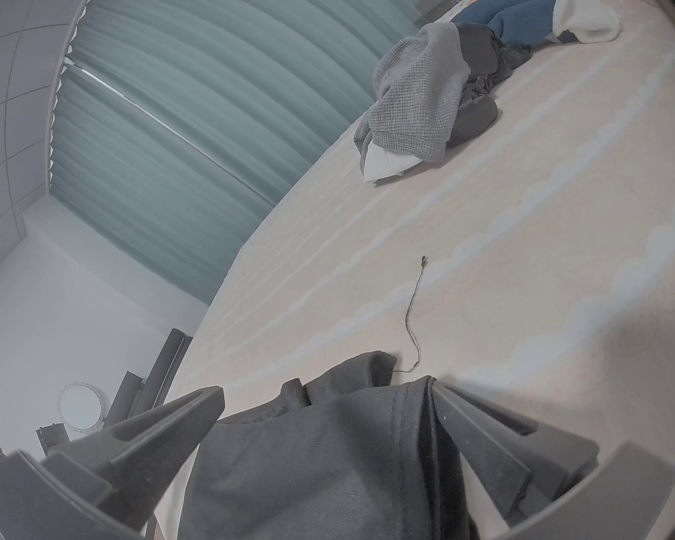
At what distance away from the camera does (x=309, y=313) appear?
0.233 meters

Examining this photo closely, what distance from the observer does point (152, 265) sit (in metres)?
1.939

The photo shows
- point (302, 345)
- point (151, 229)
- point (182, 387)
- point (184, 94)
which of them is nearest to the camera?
point (302, 345)

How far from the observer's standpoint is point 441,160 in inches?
7.92

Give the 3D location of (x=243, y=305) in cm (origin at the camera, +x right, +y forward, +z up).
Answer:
(-22.0, 48.0, -8.3)

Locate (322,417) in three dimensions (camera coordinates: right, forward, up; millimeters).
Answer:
(-8, 118, -90)

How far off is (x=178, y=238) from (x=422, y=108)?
223.4 centimetres

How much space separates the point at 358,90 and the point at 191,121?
1.124m

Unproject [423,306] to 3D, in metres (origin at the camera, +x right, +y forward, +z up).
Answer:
(0.055, 0.135, -0.023)

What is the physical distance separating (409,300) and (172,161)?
194.1 cm

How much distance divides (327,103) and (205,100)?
0.803m

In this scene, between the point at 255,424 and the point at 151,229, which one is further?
the point at 151,229

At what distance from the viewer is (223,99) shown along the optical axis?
109.0 centimetres

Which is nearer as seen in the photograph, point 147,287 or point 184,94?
point 184,94

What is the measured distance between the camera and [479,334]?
99 mm

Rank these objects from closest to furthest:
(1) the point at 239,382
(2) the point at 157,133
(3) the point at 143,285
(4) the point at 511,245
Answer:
(4) the point at 511,245 → (1) the point at 239,382 → (2) the point at 157,133 → (3) the point at 143,285

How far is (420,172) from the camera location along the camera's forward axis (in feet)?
0.758

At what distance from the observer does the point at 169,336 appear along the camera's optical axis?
1.884 meters

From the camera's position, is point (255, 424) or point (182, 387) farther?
point (182, 387)

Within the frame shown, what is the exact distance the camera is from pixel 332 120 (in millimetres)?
1223

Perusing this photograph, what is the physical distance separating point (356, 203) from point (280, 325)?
0.659ft

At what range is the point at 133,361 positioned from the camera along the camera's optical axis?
65.22 inches

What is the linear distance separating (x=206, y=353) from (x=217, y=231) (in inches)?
58.97
